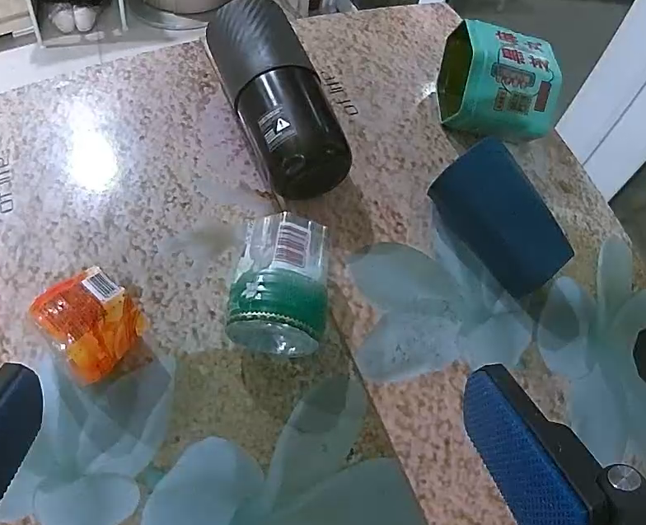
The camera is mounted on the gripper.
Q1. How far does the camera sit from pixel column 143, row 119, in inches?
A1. 16.5 in

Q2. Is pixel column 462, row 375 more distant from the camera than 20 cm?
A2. yep

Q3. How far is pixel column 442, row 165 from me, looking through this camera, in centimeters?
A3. 45.4 cm

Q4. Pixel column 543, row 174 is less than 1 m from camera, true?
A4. yep

